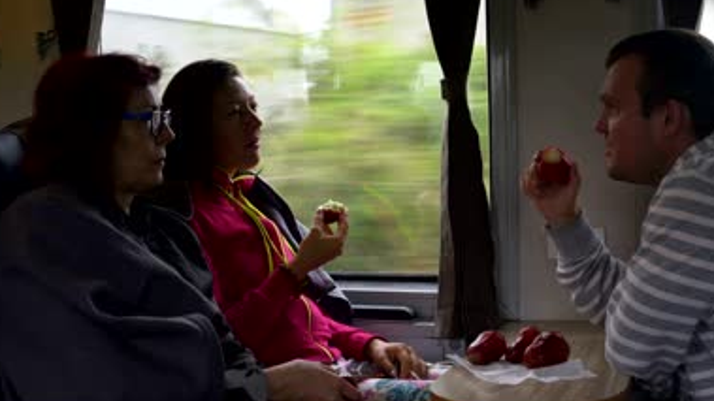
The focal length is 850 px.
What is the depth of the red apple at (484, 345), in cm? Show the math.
Opposite edges: (467, 348), (507, 348)
Actual size ≈ 8.7 cm
Size in the image = 507 - 467 = 40 px
Depth = focal length × actual size / size in the image = 850 × 8.7 / 40 = 184.9 cm
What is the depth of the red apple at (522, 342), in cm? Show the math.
Opposite edges: (532, 326), (509, 362)
Actual size ≈ 9.5 cm
Size in the image = √((532 - 509)² + (362 - 326)²) = 43 px
Depth = focal length × actual size / size in the image = 850 × 9.5 / 43 = 187.8 cm
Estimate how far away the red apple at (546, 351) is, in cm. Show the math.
Opposite edges: (523, 352), (570, 352)
Actual size ≈ 10.0 cm
Size in the image = 570 - 523 = 47 px
Depth = focal length × actual size / size in the image = 850 × 10.0 / 47 = 180.9 cm
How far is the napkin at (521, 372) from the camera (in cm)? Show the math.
Opposite edges: (462, 369), (594, 373)
Actual size ≈ 27.0 cm
Size in the image = √((594 - 462)² + (373 - 369)²) = 132 px
Depth = focal length × actual size / size in the image = 850 × 27.0 / 132 = 173.9 cm
